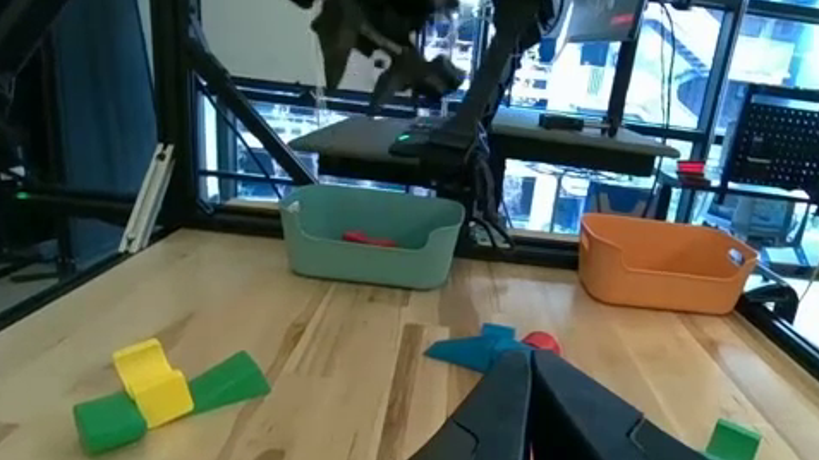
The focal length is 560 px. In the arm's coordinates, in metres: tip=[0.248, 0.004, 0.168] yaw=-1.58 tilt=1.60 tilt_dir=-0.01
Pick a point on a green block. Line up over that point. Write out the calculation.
Green block: pixel (110, 421)
Where the gripper would land: below the picture
Gap right in the picture ≈ -0.208 m
Gap up in the picture ≈ 0.183 m
Picture right, in the arm's axes = (cos(yaw), sin(yaw)) = (cos(-1.58), sin(-1.58)) = (-0.009, -1.000)
Picture up, in the arm's axes = (-sin(yaw), cos(yaw)) = (1.000, -0.009)
Move = gap right * picture right + gap up * picture up = -0.208 * (-0.009, -1.000) + 0.183 * (1.000, -0.009) = (0.185, 0.206) m
Goal = tip + move = (0.248, 0.004) + (0.185, 0.206) = (0.433, 0.210) m
Length of the move = sqrt(0.185^2 + 0.206^2) = 0.277 m
Lined up already (within 0.02 m)? 0.277 >= 0.02, so no
